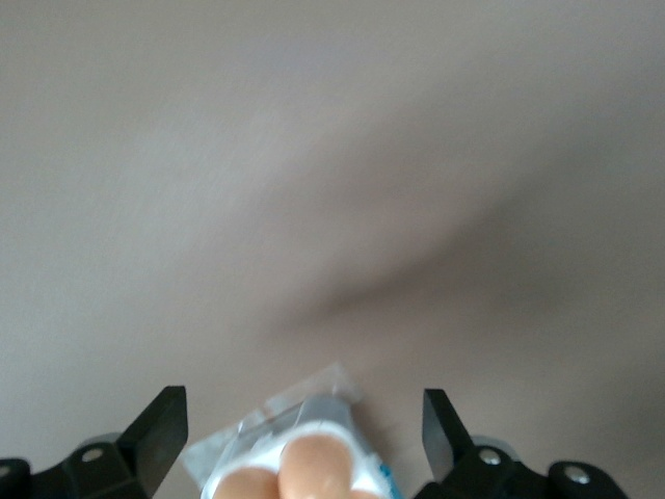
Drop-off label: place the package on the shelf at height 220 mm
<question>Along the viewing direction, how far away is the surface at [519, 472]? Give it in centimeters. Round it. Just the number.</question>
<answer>10</answer>
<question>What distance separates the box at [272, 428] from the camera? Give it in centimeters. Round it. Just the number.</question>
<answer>26</answer>
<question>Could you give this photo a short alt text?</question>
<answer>Brown eggs in clear plastic packaging</answer>
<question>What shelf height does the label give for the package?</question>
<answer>220 mm</answer>
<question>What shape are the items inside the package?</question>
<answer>They are smooth, rounded ovals.</answer>
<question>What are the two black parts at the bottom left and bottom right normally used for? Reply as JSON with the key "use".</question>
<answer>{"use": "gripping and holding objects"}</answer>
